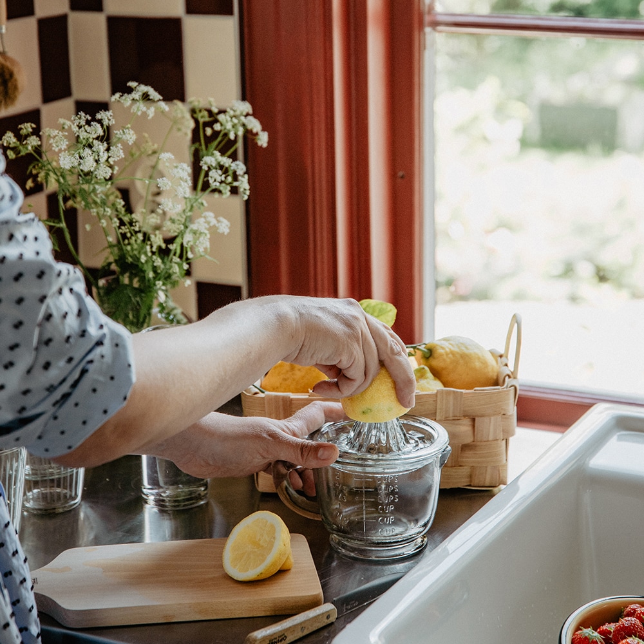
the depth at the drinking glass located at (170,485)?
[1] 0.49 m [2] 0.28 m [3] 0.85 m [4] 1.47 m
4
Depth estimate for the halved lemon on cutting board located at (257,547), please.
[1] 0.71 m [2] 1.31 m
2
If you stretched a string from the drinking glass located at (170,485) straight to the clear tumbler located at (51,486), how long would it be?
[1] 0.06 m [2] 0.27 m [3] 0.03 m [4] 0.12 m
4
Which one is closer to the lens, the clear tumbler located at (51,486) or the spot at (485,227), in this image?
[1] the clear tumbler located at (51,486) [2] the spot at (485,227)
1
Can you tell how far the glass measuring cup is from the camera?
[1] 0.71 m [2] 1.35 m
2
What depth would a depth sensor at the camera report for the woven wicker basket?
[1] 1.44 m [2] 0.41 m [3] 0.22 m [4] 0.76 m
1
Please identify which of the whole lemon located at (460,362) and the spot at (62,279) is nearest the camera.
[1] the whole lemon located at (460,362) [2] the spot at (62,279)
2
